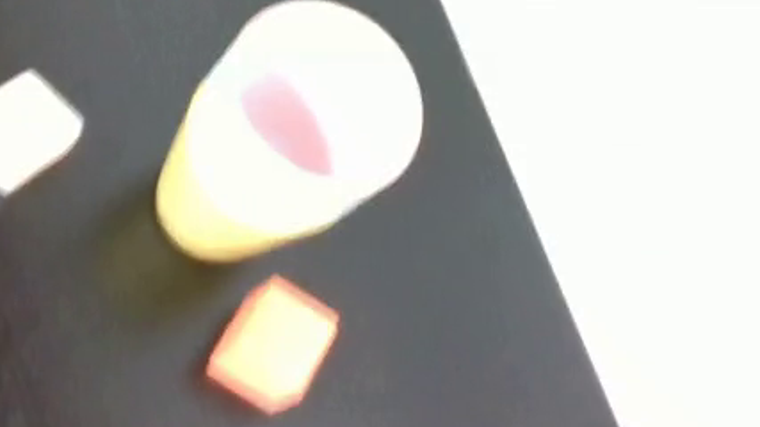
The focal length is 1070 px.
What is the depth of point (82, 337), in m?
0.472
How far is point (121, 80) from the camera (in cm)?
53.0
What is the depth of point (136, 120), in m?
0.525
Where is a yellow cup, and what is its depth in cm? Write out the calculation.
Location: (301, 123)
Endpoints: (205, 80), (363, 200)
Size in pixels = √((363 - 205)² + (200 - 80)²) = 198 px
Actual size ≈ 7.9 cm
Depth = focal length × actual size / size in pixels = 1070 × 7.9 / 198 = 42.7 cm
